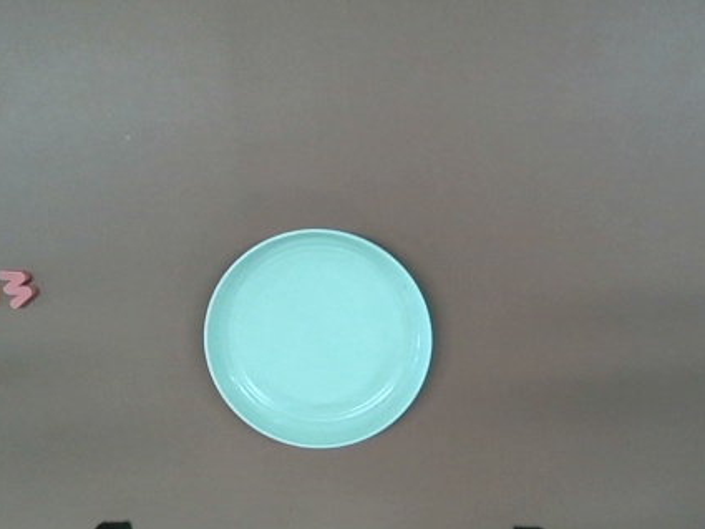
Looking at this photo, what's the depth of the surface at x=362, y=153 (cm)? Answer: 55.7cm
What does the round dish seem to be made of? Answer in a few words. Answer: Smooth plastic or glazed ceramic
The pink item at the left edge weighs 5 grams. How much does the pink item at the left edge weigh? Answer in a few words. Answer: 5 grams
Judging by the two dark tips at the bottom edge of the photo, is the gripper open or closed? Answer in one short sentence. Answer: The gripper is open.
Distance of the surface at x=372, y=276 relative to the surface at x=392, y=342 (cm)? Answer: 6.3cm
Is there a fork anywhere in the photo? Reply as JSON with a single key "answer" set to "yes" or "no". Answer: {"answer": "no"}
